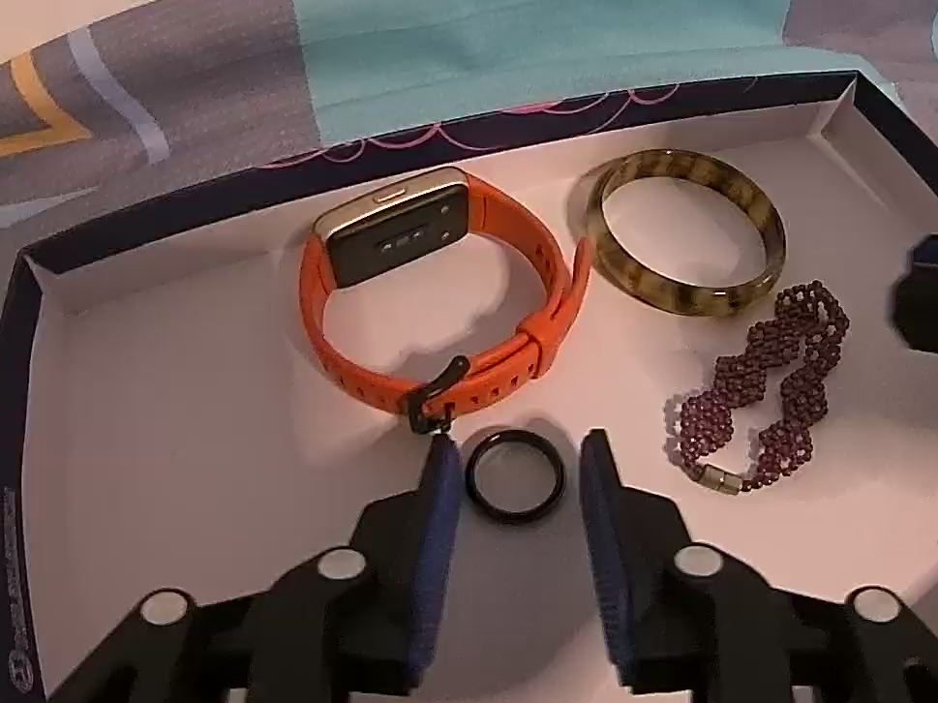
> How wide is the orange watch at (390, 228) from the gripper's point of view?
It's about 6.6 cm across.
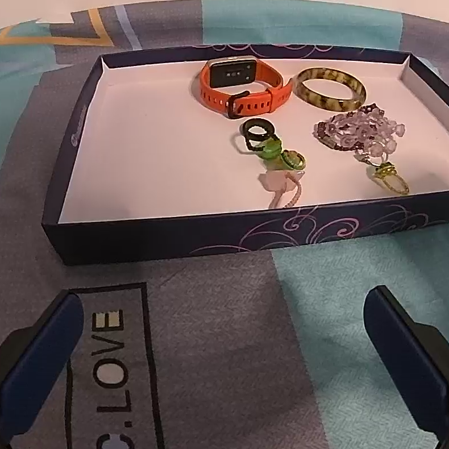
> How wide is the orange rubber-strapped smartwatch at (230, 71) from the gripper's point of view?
It's about 7.0 cm across.
